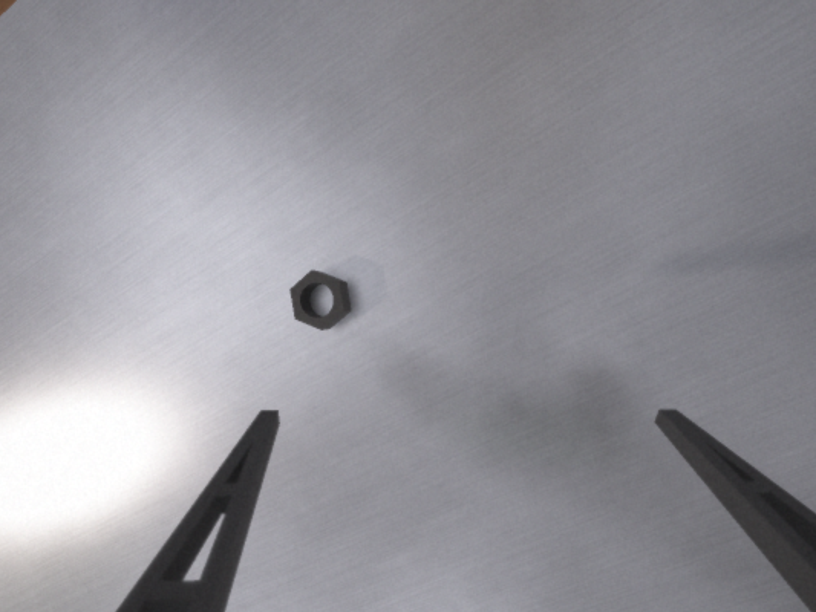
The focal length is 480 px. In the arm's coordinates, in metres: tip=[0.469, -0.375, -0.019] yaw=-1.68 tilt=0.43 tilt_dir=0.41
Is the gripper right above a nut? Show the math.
Nut: at (305, 300)
Spot straight below the gripper: (475, 379)
Error right in the image: about -0.064 m
Error up in the image: about 0.029 m
Image right, in the arm's axes = (cos(yaw), sin(yaw)) = (cos(-1.68), sin(-1.68)) = (-0.109, -0.994)
Image up, in the arm's axes = (-sin(yaw), cos(yaw)) = (0.994, -0.109)
Move = error right * image right + error up * image up = -0.064 * (-0.109, -0.994) + 0.029 * (0.994, -0.109) = (0.036, 0.060) m
Goal = tip + move = (0.469, -0.375) + (0.036, 0.060) = (0.505, -0.315) m
Distance to move = sqrt(0.036^2 + 0.060^2) = 0.070 m
Lined up (within 0.02 m)? 0.070 >= 0.02, so no
